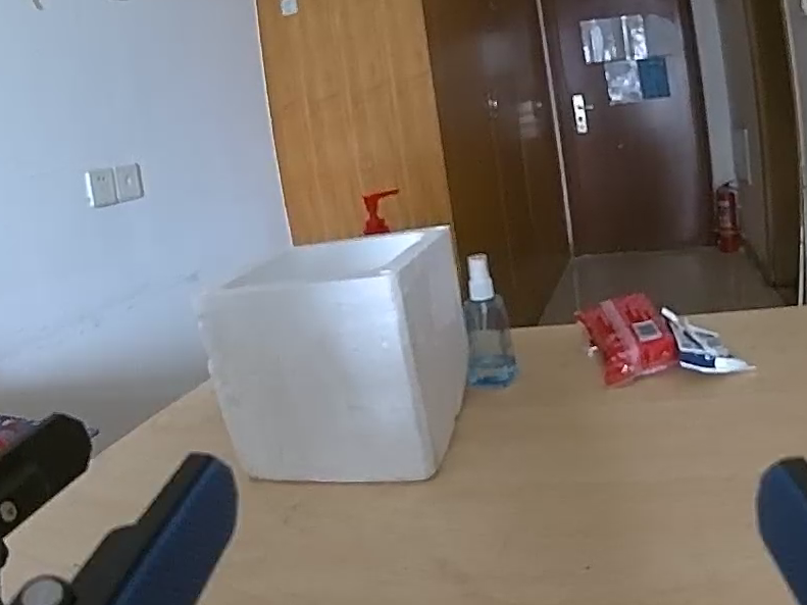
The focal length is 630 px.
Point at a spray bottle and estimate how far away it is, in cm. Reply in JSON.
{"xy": [490, 336], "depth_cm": 59.7}
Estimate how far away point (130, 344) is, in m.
1.308
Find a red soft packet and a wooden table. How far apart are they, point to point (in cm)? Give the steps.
Red soft packet: at (624, 344), depth: about 56.6 cm
Wooden table: at (648, 555), depth: about 32.8 cm
Gap in the image plane: about 10.4 cm
Depth gap = 56.6 - 32.8 = 23.8 cm
Distance = sqrt(gap in the image plane^2 + depth gap^2) = sqrt(10.4^2 + 23.8^2) = 26.0 cm
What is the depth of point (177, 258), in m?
1.501
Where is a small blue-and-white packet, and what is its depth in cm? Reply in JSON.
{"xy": [704, 356], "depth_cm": 54.0}
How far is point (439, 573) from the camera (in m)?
0.338
